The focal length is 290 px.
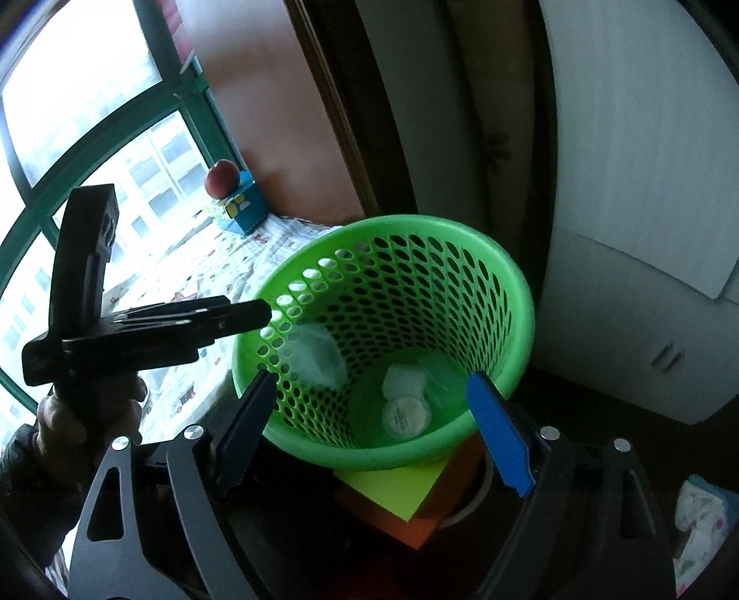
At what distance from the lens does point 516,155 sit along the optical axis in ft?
1.46

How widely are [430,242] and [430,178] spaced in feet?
0.79

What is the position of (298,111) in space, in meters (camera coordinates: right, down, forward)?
(-0.091, -0.232, 0.290)

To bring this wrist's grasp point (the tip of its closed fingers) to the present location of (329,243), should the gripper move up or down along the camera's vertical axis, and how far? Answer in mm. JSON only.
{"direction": "up", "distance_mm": 101}

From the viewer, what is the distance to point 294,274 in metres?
0.32

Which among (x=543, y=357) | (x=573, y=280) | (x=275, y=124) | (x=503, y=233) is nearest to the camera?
(x=275, y=124)

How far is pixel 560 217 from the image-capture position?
38.3 cm

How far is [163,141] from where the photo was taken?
637 mm

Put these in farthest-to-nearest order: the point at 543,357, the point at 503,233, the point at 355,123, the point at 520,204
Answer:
the point at 543,357 > the point at 503,233 > the point at 520,204 > the point at 355,123

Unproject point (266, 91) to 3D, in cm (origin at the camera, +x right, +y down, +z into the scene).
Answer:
(-14.3, -28.1, 29.2)

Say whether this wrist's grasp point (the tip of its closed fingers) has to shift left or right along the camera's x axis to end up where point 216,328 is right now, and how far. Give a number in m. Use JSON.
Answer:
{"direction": "left", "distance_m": 0.085}

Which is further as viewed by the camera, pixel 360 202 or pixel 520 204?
pixel 520 204

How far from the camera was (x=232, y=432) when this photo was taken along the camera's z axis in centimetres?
7.2

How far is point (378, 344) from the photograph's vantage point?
1.441 ft

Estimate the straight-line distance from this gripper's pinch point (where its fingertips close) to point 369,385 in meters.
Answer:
0.32

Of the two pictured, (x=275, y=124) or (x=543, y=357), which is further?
(x=543, y=357)

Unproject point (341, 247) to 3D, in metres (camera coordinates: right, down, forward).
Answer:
(-0.037, -0.062, 0.338)

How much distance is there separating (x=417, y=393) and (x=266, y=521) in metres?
0.29

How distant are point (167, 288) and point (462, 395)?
2.158 ft

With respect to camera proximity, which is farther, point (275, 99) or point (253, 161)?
point (253, 161)

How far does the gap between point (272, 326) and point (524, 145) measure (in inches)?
20.58

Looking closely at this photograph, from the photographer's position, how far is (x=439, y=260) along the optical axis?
1.043 ft

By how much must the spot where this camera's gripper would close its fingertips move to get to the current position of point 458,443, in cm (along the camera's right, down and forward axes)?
(4.9, 4.8, 1.5)

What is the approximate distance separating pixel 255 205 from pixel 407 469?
557 millimetres

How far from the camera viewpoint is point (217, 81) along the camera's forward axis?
326 millimetres

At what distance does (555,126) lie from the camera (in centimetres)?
29.7

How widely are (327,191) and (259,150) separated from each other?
168 millimetres
